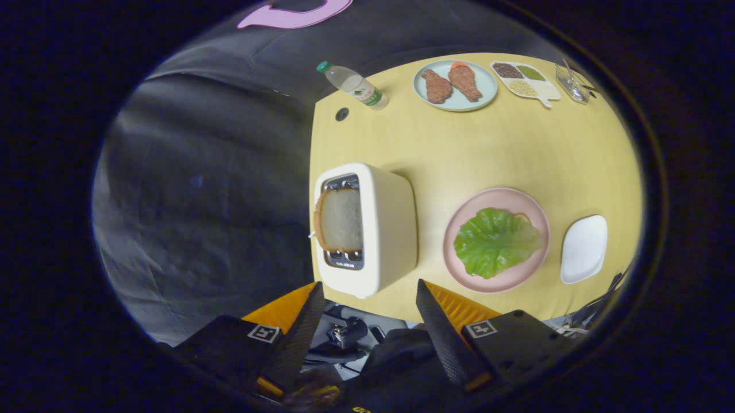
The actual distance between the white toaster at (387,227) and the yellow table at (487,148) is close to 11 inches.
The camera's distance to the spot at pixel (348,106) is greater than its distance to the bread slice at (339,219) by 11 inches.
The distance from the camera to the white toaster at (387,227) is 11 inches.
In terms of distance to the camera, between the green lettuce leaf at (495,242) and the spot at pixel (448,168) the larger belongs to the spot at pixel (448,168).
